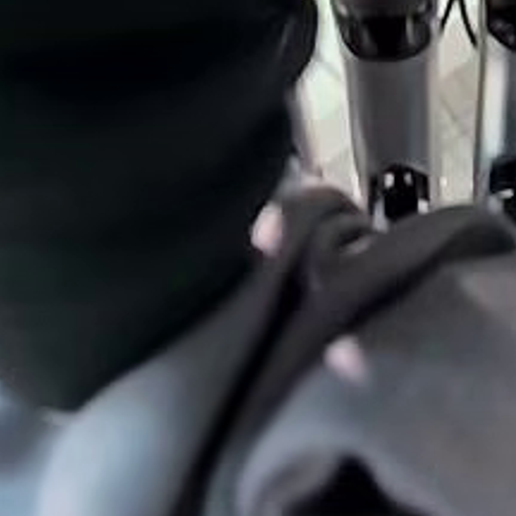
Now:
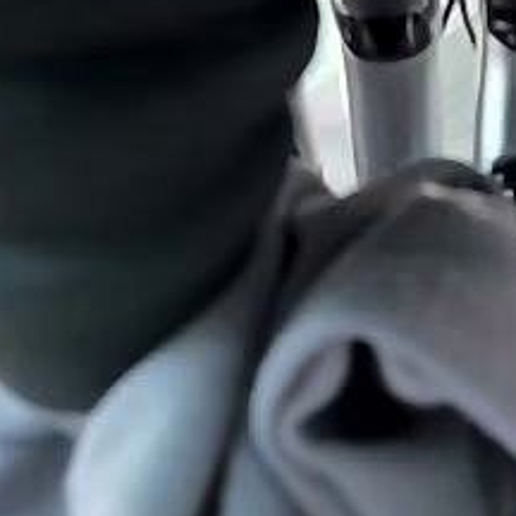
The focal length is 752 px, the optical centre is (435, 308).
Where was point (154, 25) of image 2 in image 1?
on the gripper
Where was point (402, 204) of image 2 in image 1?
on the gripper
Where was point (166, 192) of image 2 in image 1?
on the gripper
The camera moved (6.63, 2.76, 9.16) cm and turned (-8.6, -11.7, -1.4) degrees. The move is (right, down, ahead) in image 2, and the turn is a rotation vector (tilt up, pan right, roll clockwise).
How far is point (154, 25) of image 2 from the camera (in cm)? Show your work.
In image 1: it moves with the camera, so can't triangulate
Estimated depth ≈ 5.6 cm
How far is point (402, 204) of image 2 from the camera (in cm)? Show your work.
In image 1: it moves with the camera, so can't triangulate
Estimated depth ≈ 8.1 cm
